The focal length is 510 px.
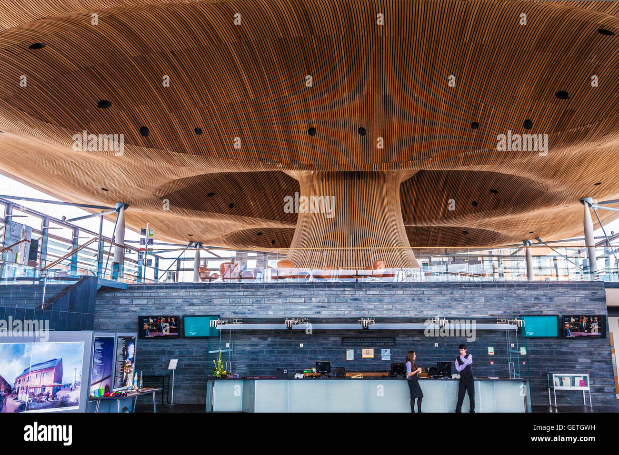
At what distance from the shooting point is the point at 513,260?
12797mm

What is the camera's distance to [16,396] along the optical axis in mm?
6047

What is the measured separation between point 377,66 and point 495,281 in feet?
19.7

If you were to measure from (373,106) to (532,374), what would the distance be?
753cm

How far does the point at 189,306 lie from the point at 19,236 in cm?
456

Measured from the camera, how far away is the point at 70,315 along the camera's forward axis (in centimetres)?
1066

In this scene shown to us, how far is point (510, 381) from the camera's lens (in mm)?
10031

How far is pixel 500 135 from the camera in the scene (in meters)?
13.6

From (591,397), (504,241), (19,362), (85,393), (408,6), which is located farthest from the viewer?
(504,241)

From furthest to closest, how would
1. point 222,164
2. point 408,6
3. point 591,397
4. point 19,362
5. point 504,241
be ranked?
point 504,241
point 222,164
point 591,397
point 408,6
point 19,362

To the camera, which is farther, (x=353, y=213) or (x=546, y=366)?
(x=353, y=213)

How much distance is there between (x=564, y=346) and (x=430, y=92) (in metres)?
6.89

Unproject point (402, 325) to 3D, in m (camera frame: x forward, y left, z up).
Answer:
(11.50, -2.11, -2.22)

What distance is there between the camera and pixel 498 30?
1022 cm

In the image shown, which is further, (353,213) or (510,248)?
(353,213)

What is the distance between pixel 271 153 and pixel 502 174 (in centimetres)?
1064

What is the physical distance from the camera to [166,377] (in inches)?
502

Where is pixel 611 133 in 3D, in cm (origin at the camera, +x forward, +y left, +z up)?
(1305, -777, 243)

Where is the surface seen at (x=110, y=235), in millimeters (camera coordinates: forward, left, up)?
(29641, 11629, -460)

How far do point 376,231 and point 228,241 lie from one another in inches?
678

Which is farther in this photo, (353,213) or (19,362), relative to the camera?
(353,213)

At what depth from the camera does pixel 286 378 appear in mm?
10453
